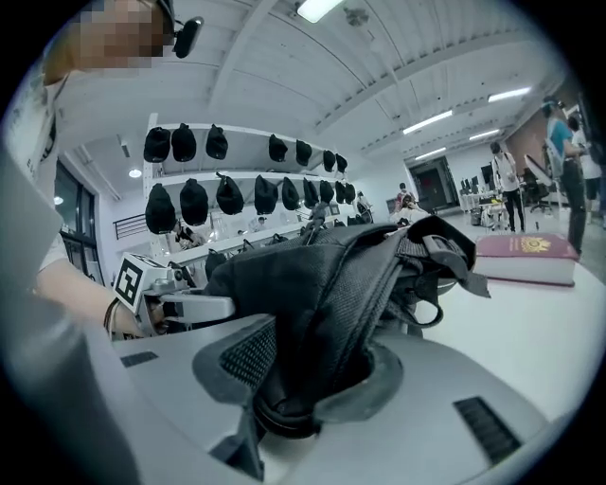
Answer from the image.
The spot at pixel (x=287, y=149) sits 1.1m from the camera.
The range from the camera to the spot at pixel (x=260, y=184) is 0.9m.
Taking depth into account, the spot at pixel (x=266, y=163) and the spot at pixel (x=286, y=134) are 1.5m apart.
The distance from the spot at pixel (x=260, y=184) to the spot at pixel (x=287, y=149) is 0.5m.
